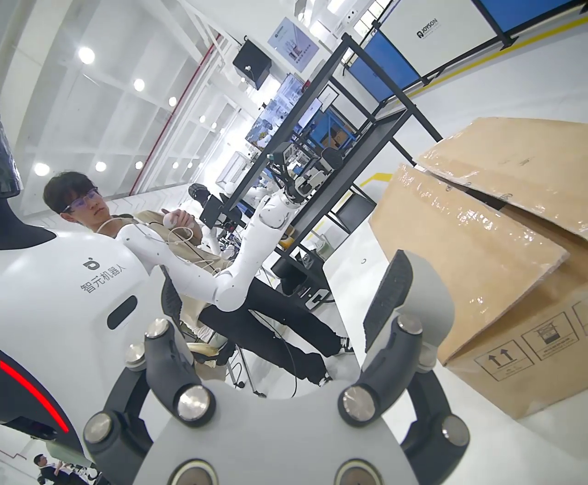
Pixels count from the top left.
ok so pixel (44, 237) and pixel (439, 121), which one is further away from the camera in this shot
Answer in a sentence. For pixel (44, 237) versus pixel (439, 121), the deeper object is pixel (439, 121).
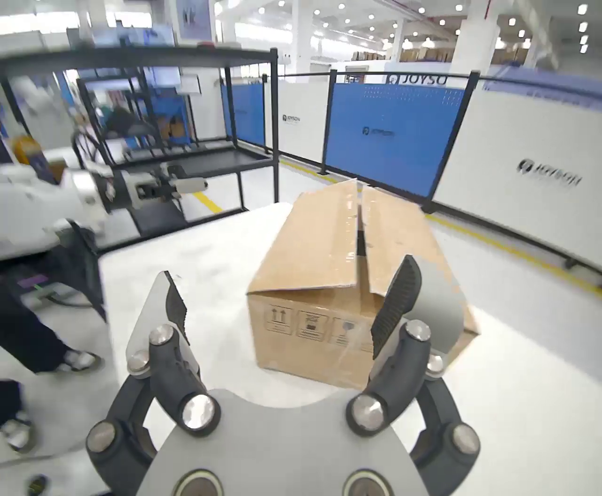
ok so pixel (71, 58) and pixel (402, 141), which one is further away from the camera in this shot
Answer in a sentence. For pixel (71, 58) versus pixel (402, 141), the deeper object is pixel (402, 141).
